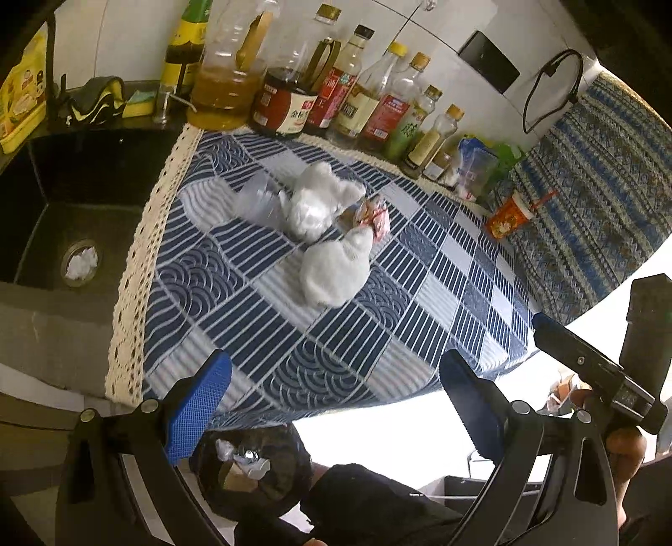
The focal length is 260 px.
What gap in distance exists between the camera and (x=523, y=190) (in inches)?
24.32

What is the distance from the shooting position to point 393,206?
437 millimetres

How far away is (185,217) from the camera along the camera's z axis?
247 mm

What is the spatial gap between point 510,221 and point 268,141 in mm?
603

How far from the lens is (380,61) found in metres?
0.330

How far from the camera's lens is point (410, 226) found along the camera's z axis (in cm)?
43.0

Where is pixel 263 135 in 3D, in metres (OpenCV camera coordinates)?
(-0.126, -0.250, 0.385)

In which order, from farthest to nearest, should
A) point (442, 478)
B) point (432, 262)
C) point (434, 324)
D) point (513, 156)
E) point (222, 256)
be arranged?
1. point (442, 478)
2. point (513, 156)
3. point (432, 262)
4. point (434, 324)
5. point (222, 256)

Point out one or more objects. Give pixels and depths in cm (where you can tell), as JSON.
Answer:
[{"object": "white tied bag", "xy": [336, 273], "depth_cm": 25.3}, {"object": "black-lined trash bin", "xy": [252, 471], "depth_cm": 44.9}, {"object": "black sink", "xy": [72, 210]}, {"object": "red-and-white wrapper", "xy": [370, 212], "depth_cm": 32.7}]

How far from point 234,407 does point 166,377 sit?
63 millimetres

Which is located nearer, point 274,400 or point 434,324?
point 274,400

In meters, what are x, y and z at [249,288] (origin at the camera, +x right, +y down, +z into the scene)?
(-0.086, 0.008, 0.246)

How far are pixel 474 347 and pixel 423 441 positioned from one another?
1.107 metres

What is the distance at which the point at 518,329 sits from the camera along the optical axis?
452 mm

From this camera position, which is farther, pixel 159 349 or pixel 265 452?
pixel 265 452

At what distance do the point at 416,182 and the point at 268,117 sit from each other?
0.349 metres

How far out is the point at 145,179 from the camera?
36.1 cm

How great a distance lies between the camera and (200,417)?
0.078 metres
